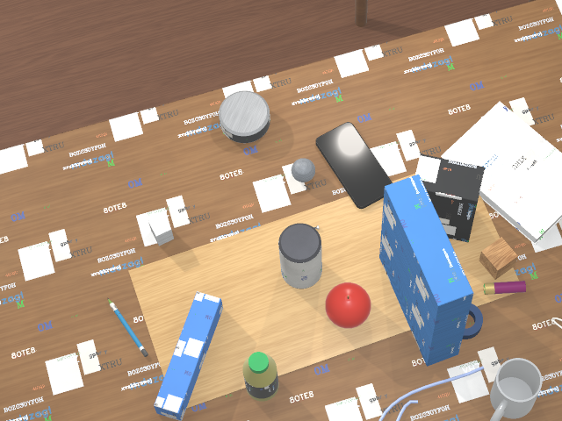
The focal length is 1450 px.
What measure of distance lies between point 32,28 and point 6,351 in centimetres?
128.0

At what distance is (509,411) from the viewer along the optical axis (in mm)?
2191

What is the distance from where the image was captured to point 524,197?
234.2 cm

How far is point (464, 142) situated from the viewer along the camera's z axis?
2386 mm

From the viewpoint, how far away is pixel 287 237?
2222 mm

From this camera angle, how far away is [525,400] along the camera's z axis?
2.14 metres

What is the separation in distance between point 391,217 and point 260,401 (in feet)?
1.21

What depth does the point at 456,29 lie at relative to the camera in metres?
2.50

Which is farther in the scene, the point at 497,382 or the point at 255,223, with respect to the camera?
the point at 255,223

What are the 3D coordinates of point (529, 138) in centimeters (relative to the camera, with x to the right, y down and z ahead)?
(41.0, -11.9, 238.5)

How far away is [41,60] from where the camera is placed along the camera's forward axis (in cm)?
335.3

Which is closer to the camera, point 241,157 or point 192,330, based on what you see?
point 192,330

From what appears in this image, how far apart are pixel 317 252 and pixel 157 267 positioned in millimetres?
287

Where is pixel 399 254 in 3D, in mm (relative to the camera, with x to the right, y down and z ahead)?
(176, 66, 2155)

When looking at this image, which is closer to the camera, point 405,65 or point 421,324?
point 421,324

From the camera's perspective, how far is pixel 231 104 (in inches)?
95.16

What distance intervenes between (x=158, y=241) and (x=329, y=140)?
333 mm
